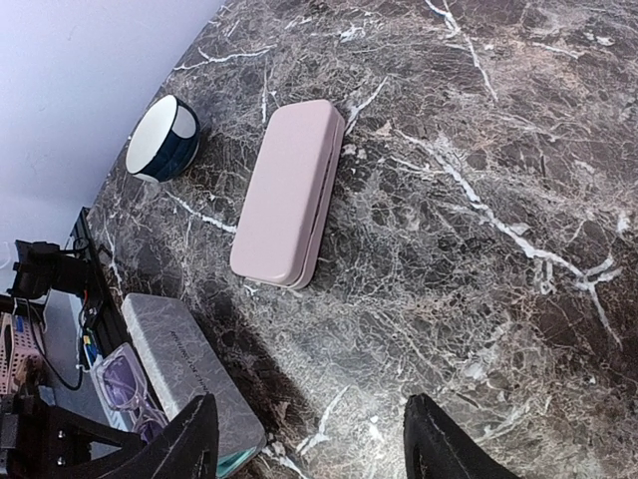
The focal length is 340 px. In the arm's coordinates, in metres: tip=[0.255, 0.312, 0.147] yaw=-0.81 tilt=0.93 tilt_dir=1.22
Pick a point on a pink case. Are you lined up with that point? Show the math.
Pink case: pixel (282, 222)
Spot straight below the gripper: (419, 381)
Gap right in the picture ~ -0.089 m
Gap up in the picture ~ 0.122 m
Picture right, in the arm's axes = (cos(yaw), sin(yaw)) = (cos(-0.81), sin(-0.81)) = (0.689, -0.724)
Picture up, in the arm's axes = (-sin(yaw), cos(yaw)) = (0.724, 0.689)
Move = gap right * picture right + gap up * picture up = -0.089 * (0.689, -0.724) + 0.122 * (0.724, 0.689) = (0.027, 0.148) m
Goal = tip + move = (0.255, 0.312) + (0.027, 0.148) = (0.282, 0.460) m
Distance to move = sqrt(0.027**2 + 0.148**2) = 0.150 m
Lined up (within 0.02 m)? 0.150 >= 0.02, so no
